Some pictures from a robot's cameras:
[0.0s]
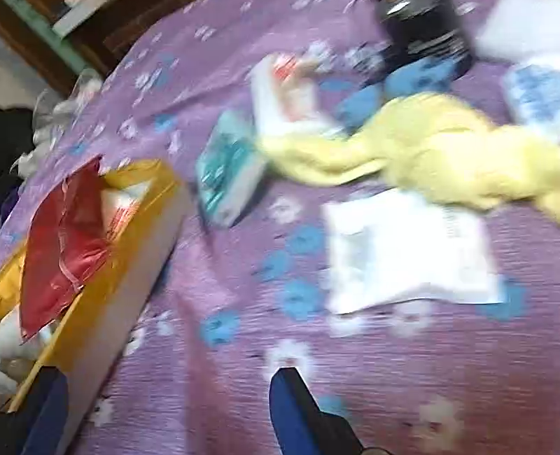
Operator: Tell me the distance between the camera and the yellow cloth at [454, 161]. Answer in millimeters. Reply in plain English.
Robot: Estimated at 183 millimetres.
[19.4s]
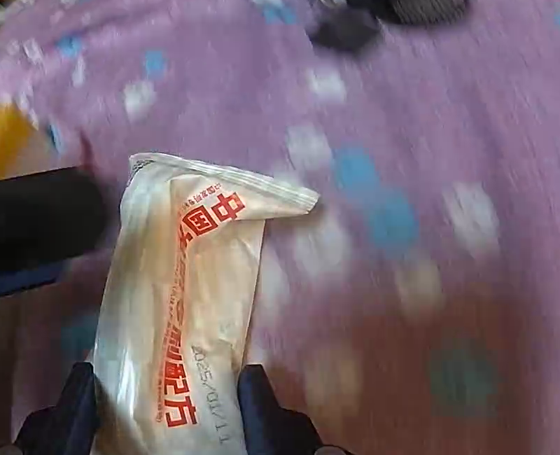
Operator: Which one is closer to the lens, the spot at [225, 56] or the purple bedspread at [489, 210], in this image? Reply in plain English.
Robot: That would be the purple bedspread at [489, 210].
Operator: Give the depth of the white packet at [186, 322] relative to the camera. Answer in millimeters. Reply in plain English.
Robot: I'd estimate 119 millimetres.
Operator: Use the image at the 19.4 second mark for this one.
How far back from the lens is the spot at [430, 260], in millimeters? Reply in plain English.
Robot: Maybe 135 millimetres.
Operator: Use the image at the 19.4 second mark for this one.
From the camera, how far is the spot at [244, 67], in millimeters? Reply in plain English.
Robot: About 218 millimetres.
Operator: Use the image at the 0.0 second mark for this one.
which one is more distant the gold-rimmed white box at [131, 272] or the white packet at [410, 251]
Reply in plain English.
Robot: The gold-rimmed white box is more distant.
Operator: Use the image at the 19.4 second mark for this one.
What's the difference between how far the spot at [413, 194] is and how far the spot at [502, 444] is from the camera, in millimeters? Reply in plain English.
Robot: It's 51 millimetres deeper.
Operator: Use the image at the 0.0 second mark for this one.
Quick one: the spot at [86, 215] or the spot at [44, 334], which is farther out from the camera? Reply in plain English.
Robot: It would be the spot at [86, 215].
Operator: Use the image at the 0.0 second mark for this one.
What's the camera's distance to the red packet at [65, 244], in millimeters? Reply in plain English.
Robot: It's 249 millimetres away.
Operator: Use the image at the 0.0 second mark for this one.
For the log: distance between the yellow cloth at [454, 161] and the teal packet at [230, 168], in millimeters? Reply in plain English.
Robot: Estimated: 141 millimetres.
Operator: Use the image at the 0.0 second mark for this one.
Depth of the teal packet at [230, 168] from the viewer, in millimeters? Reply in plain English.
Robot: I'd say 270 millimetres.
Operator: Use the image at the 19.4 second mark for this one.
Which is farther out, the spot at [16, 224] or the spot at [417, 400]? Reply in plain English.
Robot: Farther: the spot at [417, 400]
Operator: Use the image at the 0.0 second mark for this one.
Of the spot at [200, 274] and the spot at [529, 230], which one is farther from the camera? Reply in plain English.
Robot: Probably the spot at [200, 274].
